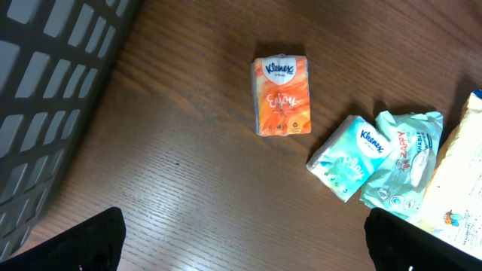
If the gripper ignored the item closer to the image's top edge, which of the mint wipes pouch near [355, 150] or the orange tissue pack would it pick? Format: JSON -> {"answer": "the mint wipes pouch"}
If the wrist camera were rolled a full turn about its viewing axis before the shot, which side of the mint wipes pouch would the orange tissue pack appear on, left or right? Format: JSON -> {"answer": "left"}
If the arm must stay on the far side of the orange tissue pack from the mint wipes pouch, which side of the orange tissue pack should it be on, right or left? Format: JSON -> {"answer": "left"}
